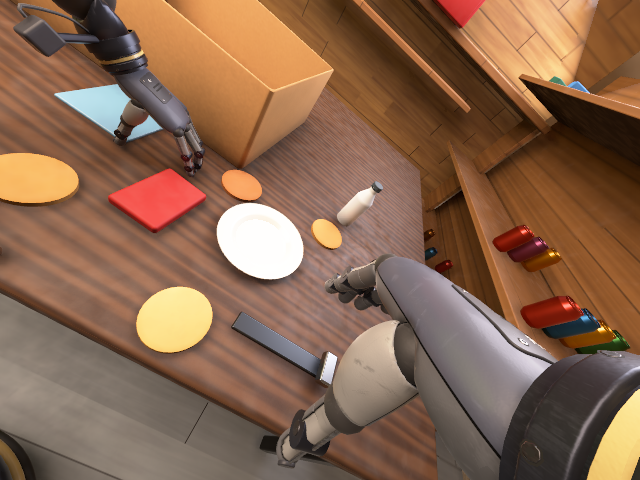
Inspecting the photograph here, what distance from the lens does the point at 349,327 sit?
0.484 m

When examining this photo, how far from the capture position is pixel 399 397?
0.086 m

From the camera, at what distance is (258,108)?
0.450 meters

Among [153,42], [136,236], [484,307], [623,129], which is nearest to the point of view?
[484,307]

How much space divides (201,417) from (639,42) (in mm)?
2703

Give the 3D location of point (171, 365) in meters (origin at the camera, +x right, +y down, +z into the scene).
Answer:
(-0.191, 0.161, 0.299)

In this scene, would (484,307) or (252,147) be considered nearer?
(484,307)

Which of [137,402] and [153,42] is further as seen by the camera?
[137,402]

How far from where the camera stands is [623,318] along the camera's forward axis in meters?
0.702

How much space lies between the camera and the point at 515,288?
2.317 ft

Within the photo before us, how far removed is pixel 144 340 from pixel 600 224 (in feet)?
4.775

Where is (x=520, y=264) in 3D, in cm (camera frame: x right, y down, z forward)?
(76.5, 9.3, 88.6)

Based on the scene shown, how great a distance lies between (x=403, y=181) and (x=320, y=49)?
4.013ft

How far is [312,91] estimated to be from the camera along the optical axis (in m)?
0.681

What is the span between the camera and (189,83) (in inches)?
18.04

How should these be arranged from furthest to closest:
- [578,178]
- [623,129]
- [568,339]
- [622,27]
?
[622,27], [578,178], [623,129], [568,339]

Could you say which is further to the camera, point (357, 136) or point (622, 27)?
point (622, 27)

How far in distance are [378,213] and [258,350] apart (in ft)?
1.998

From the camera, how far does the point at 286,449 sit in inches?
5.03

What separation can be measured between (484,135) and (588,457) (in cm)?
212.3

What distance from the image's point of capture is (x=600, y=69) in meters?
1.312

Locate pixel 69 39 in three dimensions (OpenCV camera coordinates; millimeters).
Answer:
(-282, -225, 261)

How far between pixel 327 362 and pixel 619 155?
1.524 m
